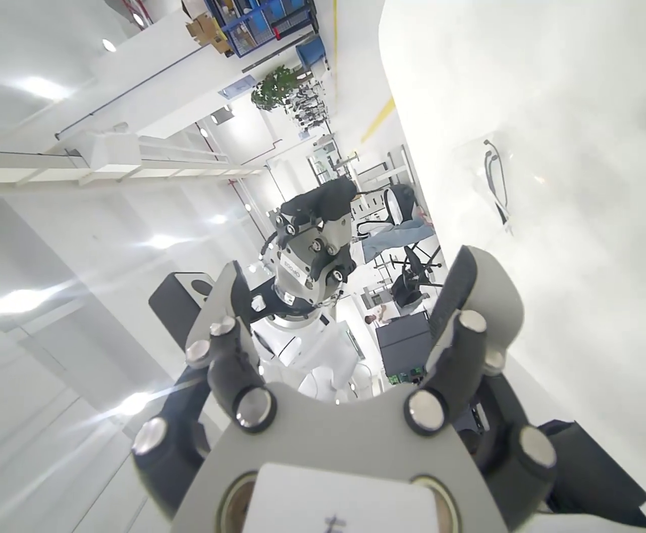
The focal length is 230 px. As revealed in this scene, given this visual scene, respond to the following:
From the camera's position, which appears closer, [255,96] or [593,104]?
[593,104]

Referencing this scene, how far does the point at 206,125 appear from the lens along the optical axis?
245.26 inches

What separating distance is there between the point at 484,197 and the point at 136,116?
6019 mm

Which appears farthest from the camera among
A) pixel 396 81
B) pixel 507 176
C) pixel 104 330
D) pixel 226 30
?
pixel 226 30

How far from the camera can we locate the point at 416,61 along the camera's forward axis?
0.312 metres

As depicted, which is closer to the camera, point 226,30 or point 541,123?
point 541,123

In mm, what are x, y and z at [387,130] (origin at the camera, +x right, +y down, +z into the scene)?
(585, -1548, 2924)

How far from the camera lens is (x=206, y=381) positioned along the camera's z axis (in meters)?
0.074

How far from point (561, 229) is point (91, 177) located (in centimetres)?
633.9

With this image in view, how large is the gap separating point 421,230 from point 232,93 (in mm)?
4760

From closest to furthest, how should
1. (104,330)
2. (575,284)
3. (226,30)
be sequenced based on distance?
(575,284)
(104,330)
(226,30)

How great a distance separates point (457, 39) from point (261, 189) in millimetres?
7304

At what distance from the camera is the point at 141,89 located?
4.055 meters

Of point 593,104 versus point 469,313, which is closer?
point 469,313

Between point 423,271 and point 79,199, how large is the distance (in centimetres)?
543.2

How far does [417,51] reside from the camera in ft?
0.988

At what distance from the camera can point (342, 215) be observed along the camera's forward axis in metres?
0.165

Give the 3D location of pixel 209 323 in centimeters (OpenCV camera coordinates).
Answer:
(-5.2, 2.9, 8.8)

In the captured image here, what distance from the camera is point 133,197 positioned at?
171.75 inches

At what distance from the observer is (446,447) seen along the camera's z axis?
5.2 centimetres

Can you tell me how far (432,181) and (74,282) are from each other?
5.034 metres

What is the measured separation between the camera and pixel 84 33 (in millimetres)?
3644

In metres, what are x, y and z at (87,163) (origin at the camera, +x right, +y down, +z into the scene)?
(-4.517, -1.516, 3.973)
